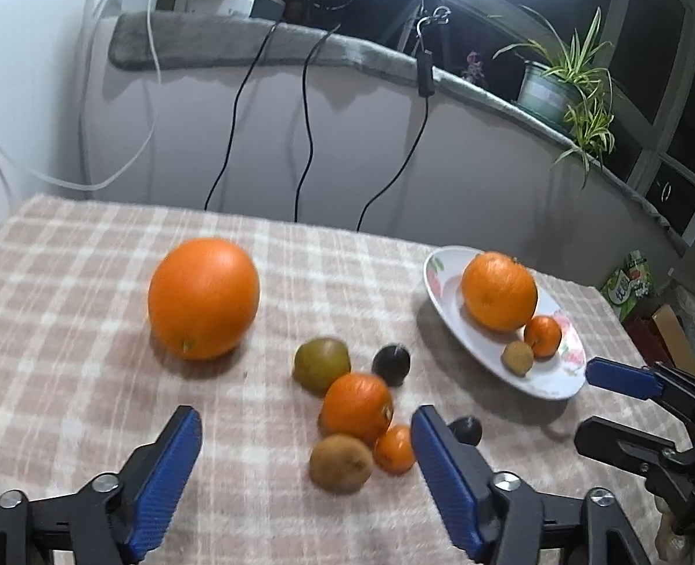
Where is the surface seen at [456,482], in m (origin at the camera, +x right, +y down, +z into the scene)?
(0.029, 0.049, 0.076)

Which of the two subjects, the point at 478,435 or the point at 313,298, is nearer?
the point at 478,435

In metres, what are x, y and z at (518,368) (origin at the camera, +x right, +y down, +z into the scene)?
(0.143, 0.067, 0.264)

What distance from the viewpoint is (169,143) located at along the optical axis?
0.430 metres

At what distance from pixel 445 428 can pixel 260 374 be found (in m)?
0.133

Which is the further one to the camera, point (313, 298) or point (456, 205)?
point (456, 205)

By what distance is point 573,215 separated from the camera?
652 millimetres

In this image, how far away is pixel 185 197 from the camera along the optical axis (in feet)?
1.603

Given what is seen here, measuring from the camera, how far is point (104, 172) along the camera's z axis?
1.392 feet

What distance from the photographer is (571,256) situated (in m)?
0.733

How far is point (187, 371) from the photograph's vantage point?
18.8 cm

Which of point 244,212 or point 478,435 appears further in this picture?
point 244,212

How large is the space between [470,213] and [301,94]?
355 millimetres

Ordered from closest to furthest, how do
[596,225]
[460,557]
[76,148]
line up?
[460,557], [76,148], [596,225]

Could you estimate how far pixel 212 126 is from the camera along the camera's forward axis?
0.434 m

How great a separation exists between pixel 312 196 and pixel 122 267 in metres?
0.349

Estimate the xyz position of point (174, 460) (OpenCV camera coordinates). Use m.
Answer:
(-0.047, 0.048, 0.080)

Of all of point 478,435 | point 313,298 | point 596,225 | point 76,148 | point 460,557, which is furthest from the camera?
point 596,225

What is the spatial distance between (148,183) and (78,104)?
0.561ft

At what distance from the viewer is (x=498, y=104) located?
47.8cm

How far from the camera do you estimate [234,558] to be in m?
0.116

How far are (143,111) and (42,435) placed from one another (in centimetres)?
43.3

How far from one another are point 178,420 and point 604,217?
898mm
